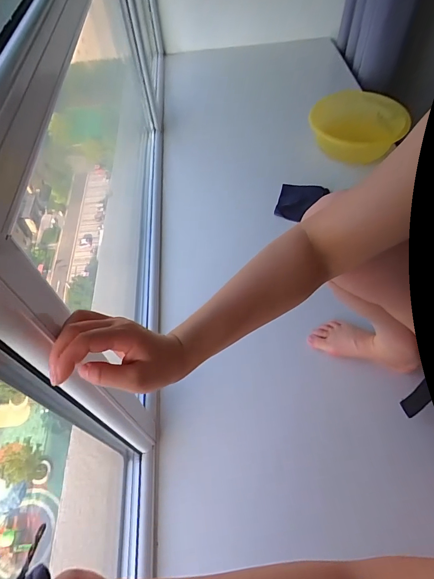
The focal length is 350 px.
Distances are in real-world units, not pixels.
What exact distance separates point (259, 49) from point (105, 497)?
1.890 m

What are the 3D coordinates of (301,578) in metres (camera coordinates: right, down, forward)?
(0.075, 0.255, 0.312)

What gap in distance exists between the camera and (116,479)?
68.8cm

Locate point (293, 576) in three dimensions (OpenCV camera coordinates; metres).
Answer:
(0.068, 0.254, 0.315)

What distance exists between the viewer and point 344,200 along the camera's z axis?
380 mm

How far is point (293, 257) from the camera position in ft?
1.333

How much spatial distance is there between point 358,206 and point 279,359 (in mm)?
587

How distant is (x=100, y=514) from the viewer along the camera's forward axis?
0.637 meters

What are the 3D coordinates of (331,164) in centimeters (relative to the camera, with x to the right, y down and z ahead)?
(34.5, -37.5, 106.7)

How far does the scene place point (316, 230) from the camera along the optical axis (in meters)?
0.403

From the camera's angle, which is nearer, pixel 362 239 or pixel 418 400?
pixel 362 239

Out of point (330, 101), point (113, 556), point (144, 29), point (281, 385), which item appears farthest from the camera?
point (144, 29)

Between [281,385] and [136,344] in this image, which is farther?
[281,385]

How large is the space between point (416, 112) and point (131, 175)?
0.994 meters

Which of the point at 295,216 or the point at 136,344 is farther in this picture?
the point at 295,216

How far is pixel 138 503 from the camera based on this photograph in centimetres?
65.9

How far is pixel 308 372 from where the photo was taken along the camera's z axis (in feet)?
2.918

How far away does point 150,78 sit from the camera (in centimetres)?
158.7

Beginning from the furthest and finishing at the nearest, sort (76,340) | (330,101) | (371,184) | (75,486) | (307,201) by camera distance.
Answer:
(330,101) → (307,201) → (75,486) → (371,184) → (76,340)

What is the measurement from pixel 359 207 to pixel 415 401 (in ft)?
1.441

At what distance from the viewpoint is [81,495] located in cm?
65.4

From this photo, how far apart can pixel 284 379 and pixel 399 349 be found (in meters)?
0.299

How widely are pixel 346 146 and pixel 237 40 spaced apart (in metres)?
1.430
